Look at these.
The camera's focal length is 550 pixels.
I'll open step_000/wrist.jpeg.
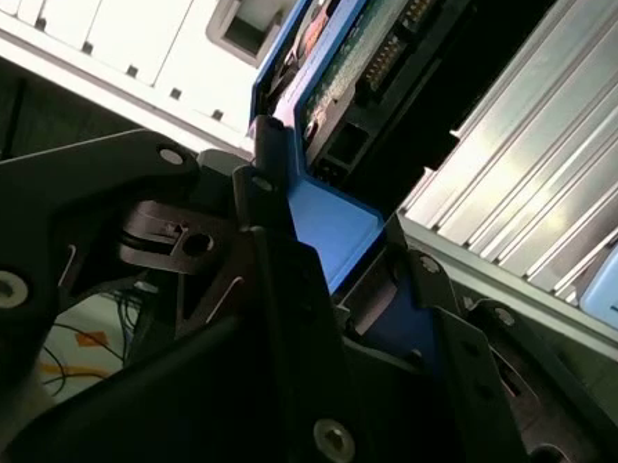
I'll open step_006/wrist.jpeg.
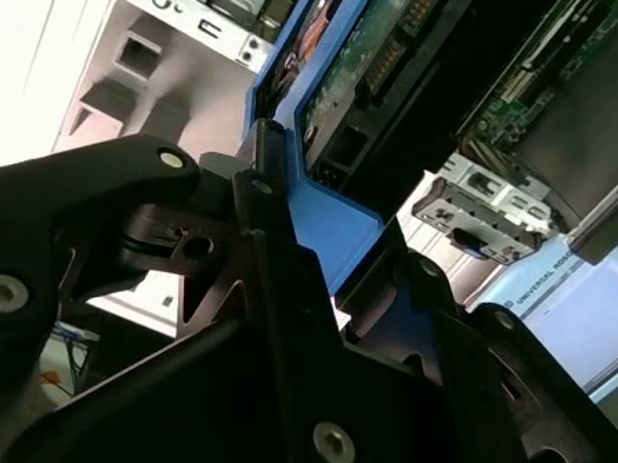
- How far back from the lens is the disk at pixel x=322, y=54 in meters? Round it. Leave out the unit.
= 0.16
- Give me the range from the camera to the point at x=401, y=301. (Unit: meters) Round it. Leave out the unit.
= 0.12
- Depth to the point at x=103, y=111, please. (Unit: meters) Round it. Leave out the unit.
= 0.42
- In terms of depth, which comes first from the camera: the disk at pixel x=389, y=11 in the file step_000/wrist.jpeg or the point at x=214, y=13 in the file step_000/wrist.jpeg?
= disk at pixel x=389, y=11 in the file step_000/wrist.jpeg
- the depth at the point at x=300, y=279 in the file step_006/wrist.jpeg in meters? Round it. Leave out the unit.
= 0.09
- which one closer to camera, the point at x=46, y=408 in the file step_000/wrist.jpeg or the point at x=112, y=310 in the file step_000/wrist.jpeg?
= point at x=46, y=408 in the file step_000/wrist.jpeg
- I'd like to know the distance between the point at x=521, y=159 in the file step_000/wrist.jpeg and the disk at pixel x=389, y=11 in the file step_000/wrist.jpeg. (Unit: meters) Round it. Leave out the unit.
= 0.42
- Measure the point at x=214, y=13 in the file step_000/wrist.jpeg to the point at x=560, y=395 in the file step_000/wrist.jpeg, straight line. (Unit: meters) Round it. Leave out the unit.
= 0.38
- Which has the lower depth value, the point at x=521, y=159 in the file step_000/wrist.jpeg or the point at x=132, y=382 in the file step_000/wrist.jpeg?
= point at x=132, y=382 in the file step_000/wrist.jpeg
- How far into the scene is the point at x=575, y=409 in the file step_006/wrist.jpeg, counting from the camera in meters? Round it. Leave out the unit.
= 0.11
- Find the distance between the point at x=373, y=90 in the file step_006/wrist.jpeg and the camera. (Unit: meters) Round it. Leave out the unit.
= 0.13
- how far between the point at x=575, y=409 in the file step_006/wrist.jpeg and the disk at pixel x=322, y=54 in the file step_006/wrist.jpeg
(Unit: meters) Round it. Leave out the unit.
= 0.11
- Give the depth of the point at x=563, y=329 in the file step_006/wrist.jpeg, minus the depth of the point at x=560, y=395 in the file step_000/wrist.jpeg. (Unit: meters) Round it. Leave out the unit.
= 0.47
